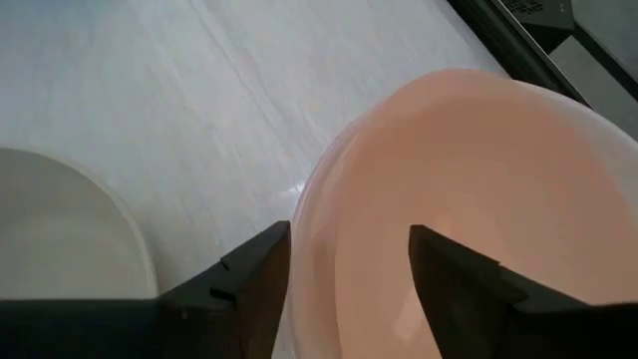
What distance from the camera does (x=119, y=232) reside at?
20.7 cm

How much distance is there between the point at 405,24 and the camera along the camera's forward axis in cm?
28.9

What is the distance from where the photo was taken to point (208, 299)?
0.058m

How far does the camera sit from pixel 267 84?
0.263 meters

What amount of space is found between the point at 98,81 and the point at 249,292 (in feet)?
0.868

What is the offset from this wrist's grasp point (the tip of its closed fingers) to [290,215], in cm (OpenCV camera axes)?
(-3.0, 0.5, 11.1)

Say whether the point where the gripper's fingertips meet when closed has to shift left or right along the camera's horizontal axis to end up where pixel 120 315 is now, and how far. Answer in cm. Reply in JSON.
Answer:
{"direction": "left", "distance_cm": 3.2}

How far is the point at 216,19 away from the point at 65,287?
0.760ft

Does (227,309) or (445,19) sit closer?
(227,309)

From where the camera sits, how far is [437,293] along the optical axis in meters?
0.083

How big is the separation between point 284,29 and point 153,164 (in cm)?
15.9

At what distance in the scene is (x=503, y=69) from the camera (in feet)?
0.898

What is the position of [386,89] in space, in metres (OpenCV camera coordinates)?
(0.055, -0.075, 0.265)

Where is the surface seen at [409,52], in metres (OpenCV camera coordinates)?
(0.077, -0.111, 0.278)

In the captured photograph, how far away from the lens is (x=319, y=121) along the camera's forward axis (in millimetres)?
253

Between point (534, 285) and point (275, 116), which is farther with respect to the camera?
point (275, 116)

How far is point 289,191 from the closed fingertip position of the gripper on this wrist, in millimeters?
126

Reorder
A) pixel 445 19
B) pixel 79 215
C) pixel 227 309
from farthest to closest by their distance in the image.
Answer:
pixel 445 19 → pixel 79 215 → pixel 227 309

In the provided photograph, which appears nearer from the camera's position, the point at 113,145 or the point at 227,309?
the point at 227,309

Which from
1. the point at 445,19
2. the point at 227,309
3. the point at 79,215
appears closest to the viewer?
the point at 227,309

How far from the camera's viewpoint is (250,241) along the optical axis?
0.287 feet

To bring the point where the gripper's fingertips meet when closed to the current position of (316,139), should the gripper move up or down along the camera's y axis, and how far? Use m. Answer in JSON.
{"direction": "up", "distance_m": 0.050}

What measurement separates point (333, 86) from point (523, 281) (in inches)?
8.88

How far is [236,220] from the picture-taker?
22.1 cm

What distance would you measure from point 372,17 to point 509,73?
128 millimetres

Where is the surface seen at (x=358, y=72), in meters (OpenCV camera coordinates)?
(0.033, -0.091, 0.271)

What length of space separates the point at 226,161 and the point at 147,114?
7.3cm
